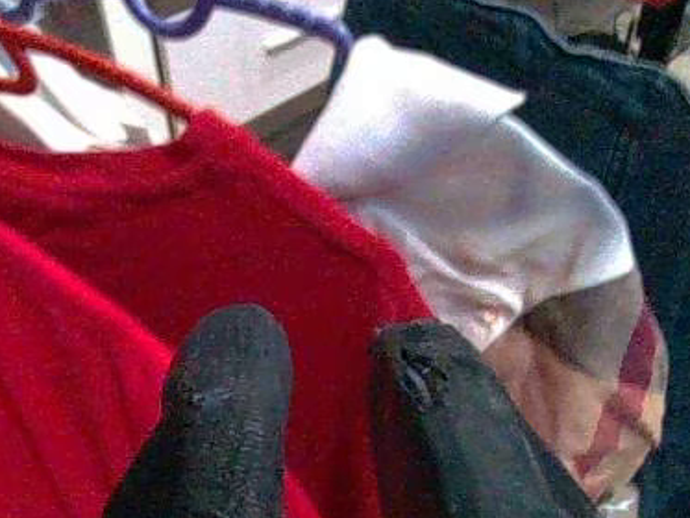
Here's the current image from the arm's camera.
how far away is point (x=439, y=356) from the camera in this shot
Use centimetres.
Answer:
8.1 centimeters.
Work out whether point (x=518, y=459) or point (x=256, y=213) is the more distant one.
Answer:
Point (x=256, y=213).
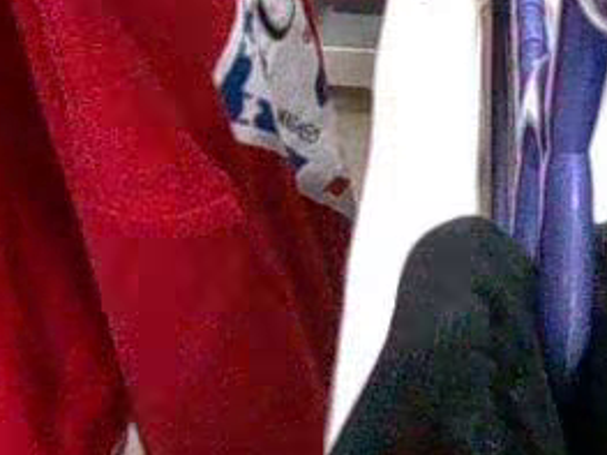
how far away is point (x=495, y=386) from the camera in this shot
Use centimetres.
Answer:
6.3 centimeters.
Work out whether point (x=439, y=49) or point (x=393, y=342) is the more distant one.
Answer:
Point (x=439, y=49).
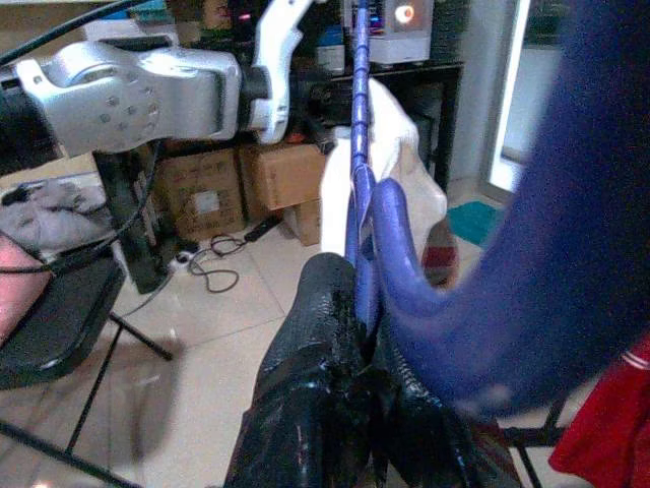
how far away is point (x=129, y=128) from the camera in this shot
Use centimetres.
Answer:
25.8 centimeters.
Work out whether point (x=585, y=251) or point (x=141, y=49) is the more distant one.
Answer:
Point (x=141, y=49).
